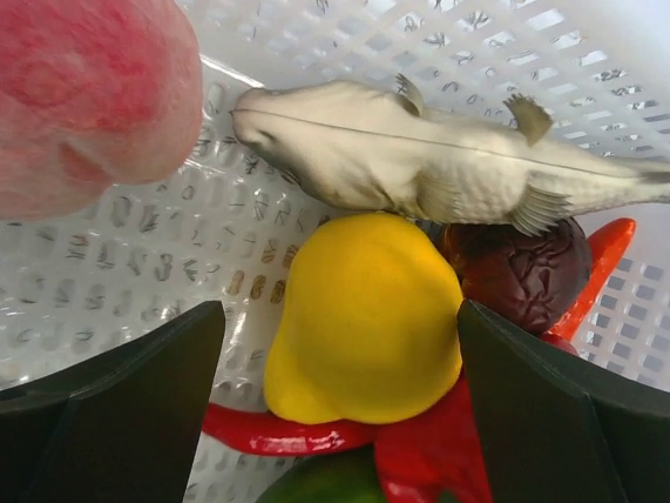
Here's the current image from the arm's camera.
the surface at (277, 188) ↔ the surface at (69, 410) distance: 13 centimetres
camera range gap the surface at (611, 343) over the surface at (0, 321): 8 centimetres
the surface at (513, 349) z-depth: 10 centimetres
